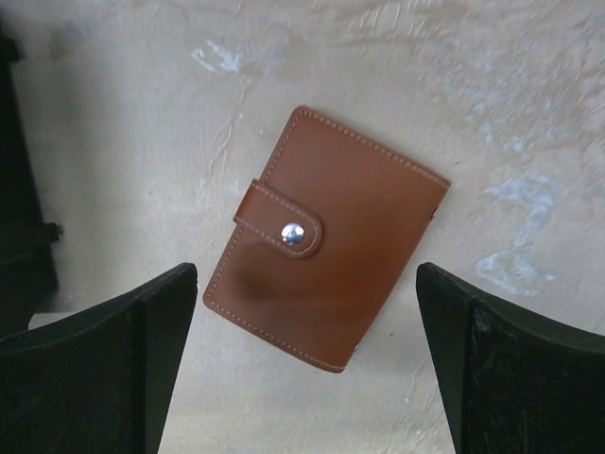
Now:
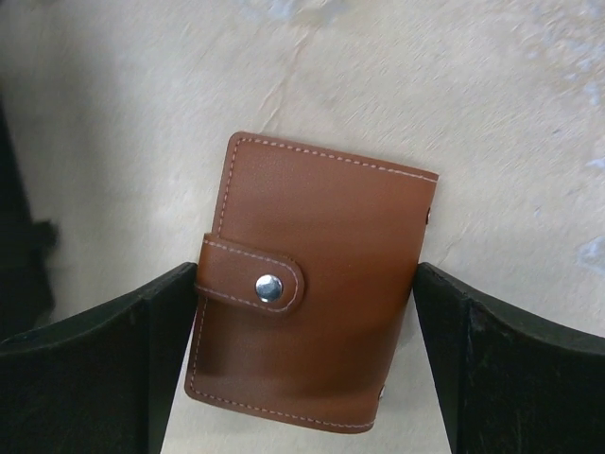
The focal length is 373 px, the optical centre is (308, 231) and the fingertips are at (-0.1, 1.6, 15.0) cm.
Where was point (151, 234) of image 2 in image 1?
[133, 235]
